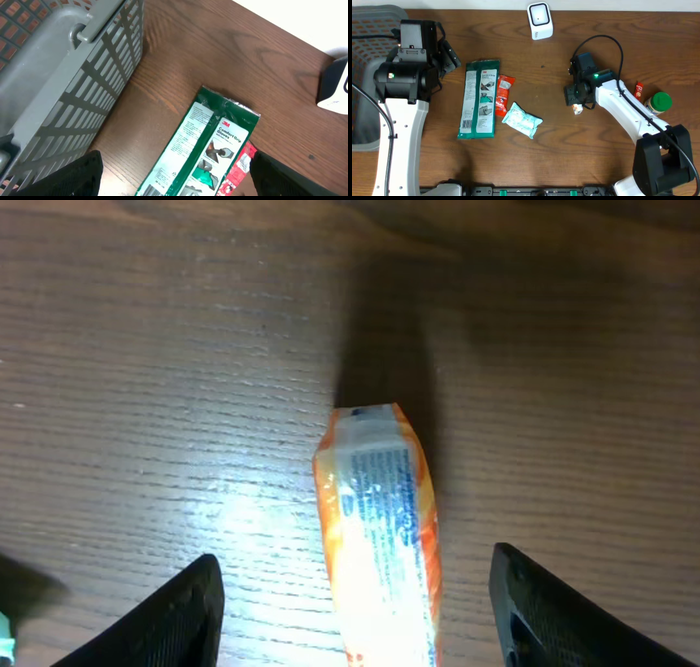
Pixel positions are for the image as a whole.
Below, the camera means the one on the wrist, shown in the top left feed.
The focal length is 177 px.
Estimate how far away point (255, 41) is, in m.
0.464
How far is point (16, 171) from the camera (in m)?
0.158
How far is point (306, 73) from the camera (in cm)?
45.7
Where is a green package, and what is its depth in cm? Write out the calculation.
Pixel: (202, 144)
Edges: (171, 139), (227, 174)
Size in the image = √((227 − 171)² + (174 − 139)²) = 66 px
True size ≈ 13.3 cm
Distance from the camera = focal length × true size ÷ size in the image = 177 × 13.3 ÷ 66 = 35.7 cm
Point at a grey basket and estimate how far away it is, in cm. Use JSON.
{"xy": [65, 81], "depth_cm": 15.8}
